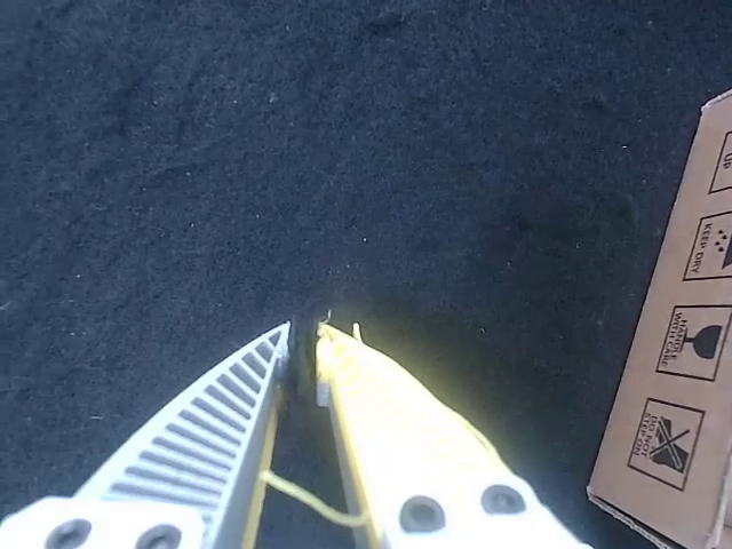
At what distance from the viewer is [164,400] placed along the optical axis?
15.4cm

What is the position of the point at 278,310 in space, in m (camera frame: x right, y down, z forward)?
(-0.023, 0.013, 0.161)

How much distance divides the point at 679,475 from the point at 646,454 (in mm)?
14

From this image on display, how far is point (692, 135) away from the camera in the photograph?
187mm

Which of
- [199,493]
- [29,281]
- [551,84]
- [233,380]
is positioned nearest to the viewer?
[199,493]

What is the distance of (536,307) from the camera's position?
17.3cm

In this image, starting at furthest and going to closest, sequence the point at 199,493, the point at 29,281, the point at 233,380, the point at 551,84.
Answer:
the point at 551,84 > the point at 29,281 > the point at 233,380 > the point at 199,493

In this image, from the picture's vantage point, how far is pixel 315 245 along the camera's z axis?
6.48 inches

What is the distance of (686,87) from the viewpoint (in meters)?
0.189

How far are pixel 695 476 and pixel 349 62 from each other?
155 millimetres

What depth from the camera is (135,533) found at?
69 millimetres

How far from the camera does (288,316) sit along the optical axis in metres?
0.162

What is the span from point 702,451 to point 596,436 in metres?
0.041

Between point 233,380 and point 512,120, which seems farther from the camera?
point 512,120

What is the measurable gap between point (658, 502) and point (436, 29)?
15.9 centimetres

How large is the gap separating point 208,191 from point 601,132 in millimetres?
135

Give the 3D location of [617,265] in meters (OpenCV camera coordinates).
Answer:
(0.090, -0.001, 0.179)

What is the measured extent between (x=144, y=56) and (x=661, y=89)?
17.7 cm

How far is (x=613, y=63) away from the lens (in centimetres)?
18.5

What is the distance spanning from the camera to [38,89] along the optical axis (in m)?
0.157

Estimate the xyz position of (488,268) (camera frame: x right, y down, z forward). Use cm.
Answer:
(4.5, -0.1, 17.2)

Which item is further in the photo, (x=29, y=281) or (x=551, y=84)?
(x=551, y=84)

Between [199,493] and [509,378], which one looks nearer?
[199,493]
